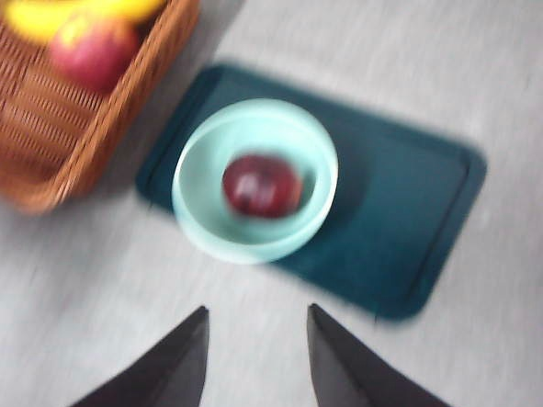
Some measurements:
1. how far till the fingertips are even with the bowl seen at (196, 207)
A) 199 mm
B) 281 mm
A
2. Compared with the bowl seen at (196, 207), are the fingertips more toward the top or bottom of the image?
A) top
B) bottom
B
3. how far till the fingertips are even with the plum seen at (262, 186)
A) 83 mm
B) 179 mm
B
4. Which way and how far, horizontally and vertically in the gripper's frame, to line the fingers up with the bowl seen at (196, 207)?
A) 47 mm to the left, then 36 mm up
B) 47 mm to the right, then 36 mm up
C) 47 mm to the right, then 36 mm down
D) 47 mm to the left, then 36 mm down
D
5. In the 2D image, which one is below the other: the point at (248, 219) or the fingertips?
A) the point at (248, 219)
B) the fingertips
B
